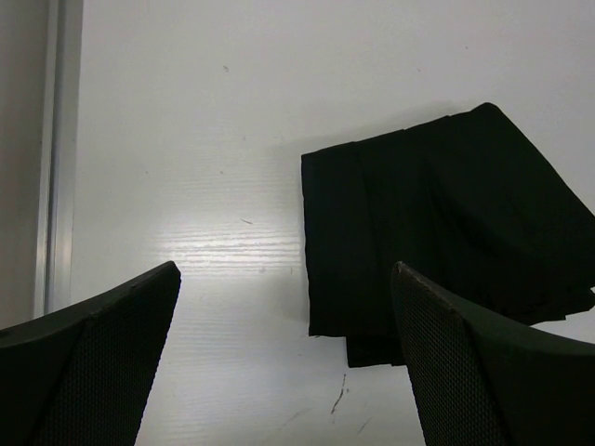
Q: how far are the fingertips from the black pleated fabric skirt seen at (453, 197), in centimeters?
24.0 cm.

